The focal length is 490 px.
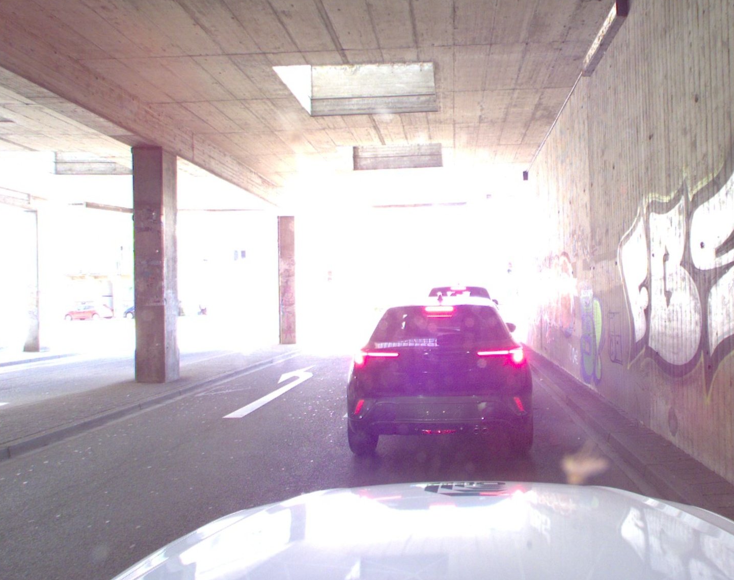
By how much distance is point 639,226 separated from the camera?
5.01 metres

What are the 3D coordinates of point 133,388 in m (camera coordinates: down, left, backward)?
(1.55, 3.55, -8.68)

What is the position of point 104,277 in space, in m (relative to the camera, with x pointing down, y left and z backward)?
(-1.17, 24.39, -53.51)

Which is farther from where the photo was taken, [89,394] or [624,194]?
[89,394]

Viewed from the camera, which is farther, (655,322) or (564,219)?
(564,219)

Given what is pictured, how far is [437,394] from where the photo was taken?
14.5 ft

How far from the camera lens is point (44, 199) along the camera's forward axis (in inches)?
717

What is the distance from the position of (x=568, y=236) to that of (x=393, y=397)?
5483mm

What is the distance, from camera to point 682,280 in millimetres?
3997

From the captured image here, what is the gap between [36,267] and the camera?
17862 millimetres

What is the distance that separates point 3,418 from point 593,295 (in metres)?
7.86

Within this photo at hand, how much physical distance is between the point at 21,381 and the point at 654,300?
11.9 metres

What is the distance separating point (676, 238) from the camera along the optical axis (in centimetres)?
408

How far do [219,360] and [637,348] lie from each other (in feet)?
31.4

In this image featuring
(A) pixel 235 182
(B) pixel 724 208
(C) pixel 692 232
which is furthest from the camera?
(A) pixel 235 182

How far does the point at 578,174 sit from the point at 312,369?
6.64 metres

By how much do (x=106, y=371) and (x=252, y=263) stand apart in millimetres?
39116

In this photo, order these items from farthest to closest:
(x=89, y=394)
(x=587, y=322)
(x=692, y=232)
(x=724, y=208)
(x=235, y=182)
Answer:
(x=235, y=182) > (x=89, y=394) > (x=587, y=322) > (x=692, y=232) > (x=724, y=208)

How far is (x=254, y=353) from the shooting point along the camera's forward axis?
1353cm

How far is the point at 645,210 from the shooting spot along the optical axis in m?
4.85

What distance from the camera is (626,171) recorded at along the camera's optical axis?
5399mm

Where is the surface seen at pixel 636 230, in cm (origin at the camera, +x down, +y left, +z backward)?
(-66, -303, -506)

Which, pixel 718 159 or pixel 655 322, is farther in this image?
pixel 655 322
